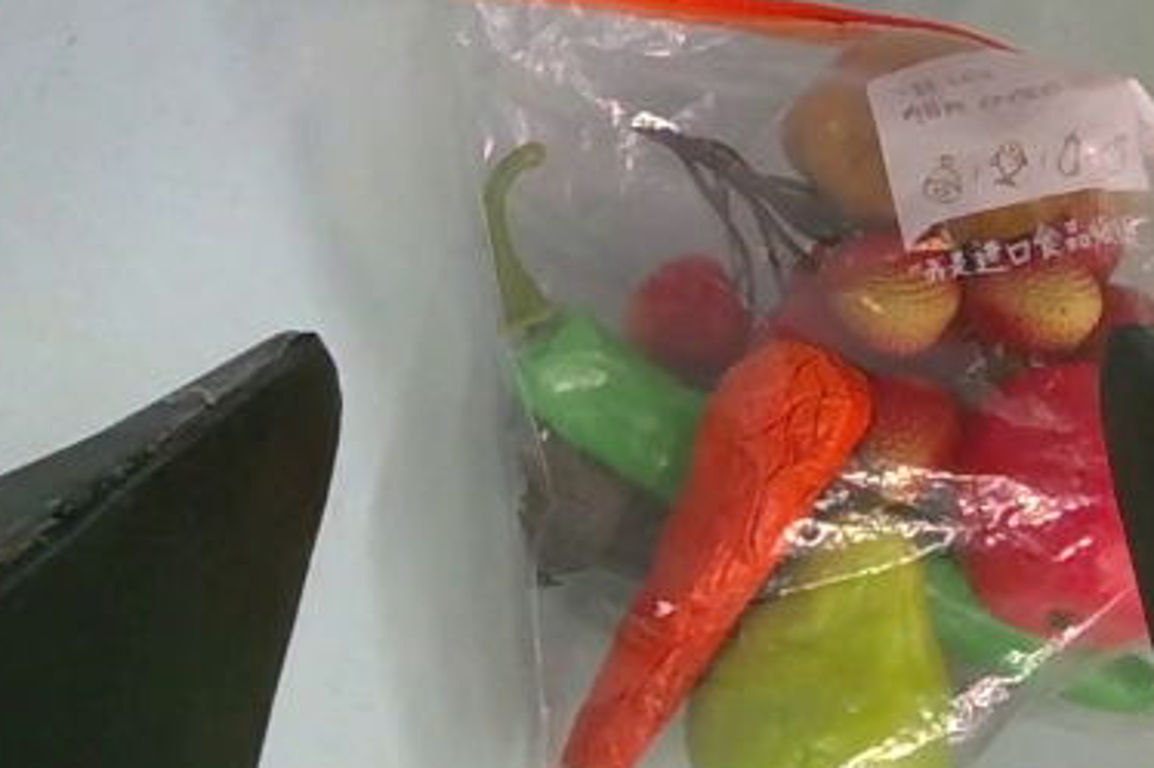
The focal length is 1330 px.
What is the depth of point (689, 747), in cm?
35.5
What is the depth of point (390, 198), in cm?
40.0
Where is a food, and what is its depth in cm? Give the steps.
Pixel: (813, 732)
Endpoints: (742, 627), (949, 765)
Span in the image = √((949 − 742)² + (765 − 627)²) = 249 px
True span ≈ 6.7 cm
Distance = focal length × true span / span in the image = 1330 × 6.7 / 249 = 35.8 cm
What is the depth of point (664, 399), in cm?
36.4
